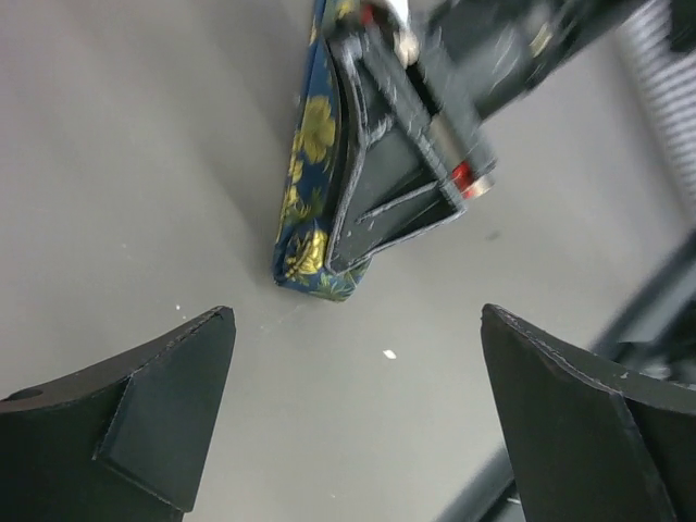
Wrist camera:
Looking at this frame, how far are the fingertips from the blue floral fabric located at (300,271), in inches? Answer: 3.7 inches.
